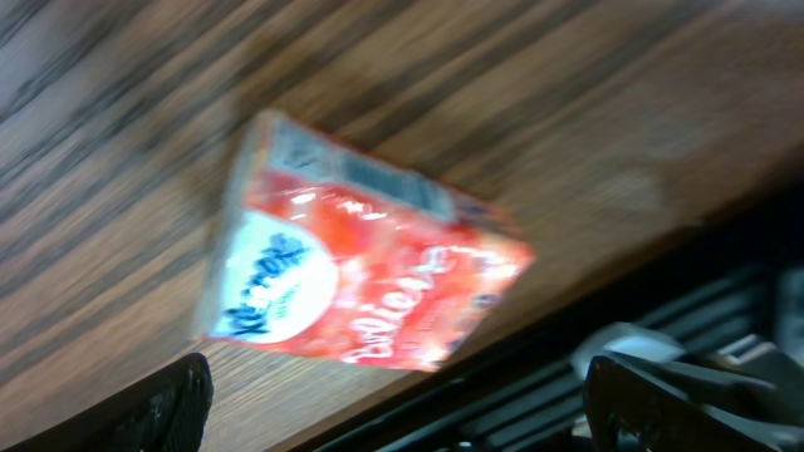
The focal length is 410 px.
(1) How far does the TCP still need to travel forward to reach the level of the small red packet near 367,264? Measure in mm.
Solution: 8 mm
